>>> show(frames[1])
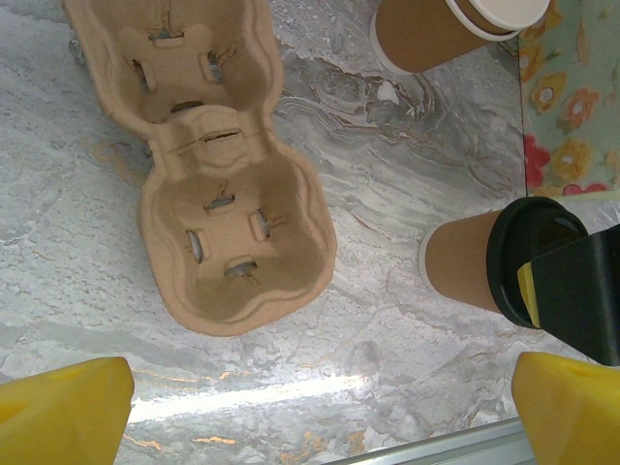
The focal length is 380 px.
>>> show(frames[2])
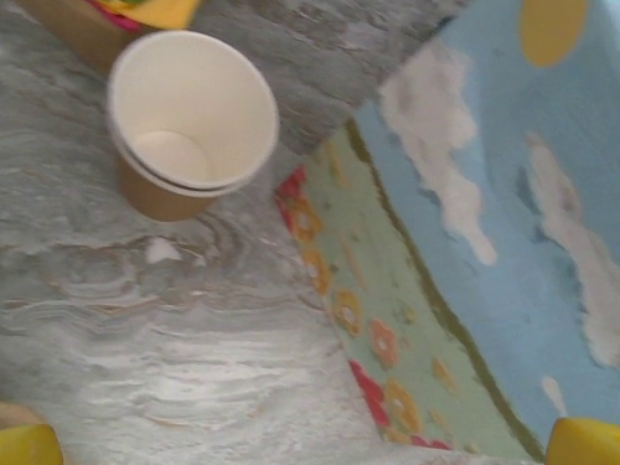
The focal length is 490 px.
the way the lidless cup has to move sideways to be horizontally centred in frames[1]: left.
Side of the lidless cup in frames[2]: left.
